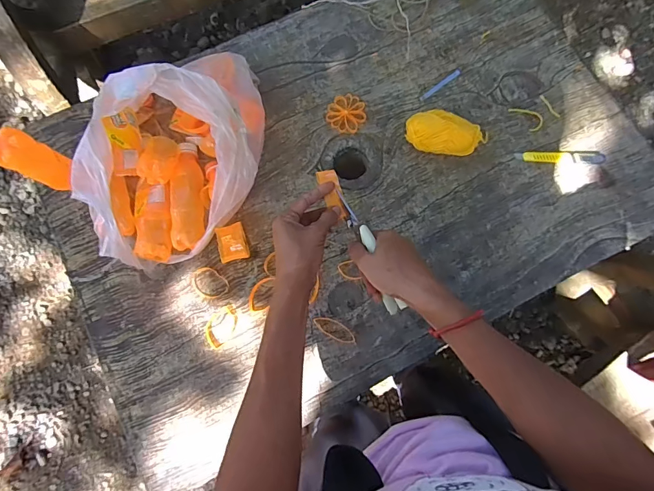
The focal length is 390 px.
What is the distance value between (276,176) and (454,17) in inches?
16.99

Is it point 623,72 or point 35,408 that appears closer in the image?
point 35,408

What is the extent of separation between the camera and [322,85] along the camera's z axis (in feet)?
2.149

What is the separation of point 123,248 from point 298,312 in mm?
271

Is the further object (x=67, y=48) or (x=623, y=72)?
(x=623, y=72)

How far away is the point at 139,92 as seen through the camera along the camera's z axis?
0.502m

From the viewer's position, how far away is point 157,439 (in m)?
0.558

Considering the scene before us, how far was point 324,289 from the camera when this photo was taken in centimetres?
59.7

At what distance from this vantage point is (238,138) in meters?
0.514

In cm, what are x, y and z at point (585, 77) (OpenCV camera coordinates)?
(44.1, -28.9, 65.5)

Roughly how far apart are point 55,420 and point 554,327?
161.3 centimetres

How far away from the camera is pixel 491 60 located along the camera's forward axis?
2.171ft

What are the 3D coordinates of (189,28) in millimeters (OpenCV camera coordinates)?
(-512, -808, 1399)

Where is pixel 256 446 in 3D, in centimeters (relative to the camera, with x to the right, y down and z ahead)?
(-6.1, 17.1, 35.0)

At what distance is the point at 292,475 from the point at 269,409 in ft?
0.185

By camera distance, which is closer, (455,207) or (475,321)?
(475,321)

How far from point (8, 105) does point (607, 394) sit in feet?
6.739

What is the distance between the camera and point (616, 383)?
92.4cm

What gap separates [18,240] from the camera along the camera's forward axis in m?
1.341

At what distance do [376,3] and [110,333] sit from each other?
27.63 inches

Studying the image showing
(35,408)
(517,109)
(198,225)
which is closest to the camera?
(198,225)

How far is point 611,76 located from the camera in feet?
4.775

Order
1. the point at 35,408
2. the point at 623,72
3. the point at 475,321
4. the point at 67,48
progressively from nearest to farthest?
1. the point at 475,321
2. the point at 67,48
3. the point at 35,408
4. the point at 623,72
